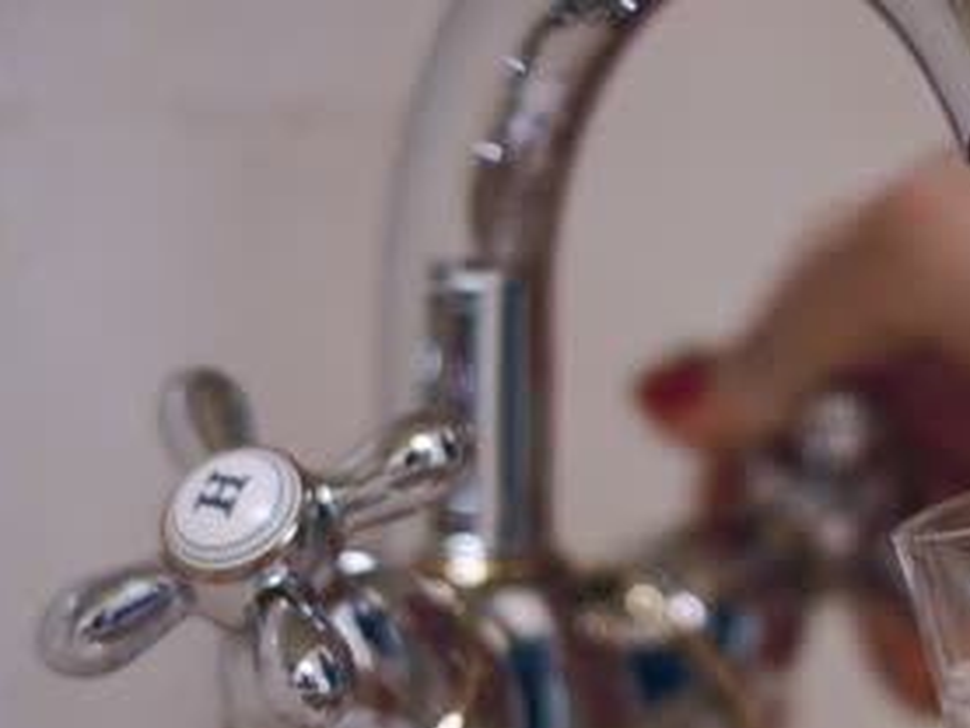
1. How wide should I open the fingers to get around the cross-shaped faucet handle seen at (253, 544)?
about 69 millimeters
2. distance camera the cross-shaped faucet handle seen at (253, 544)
about 389 millimeters
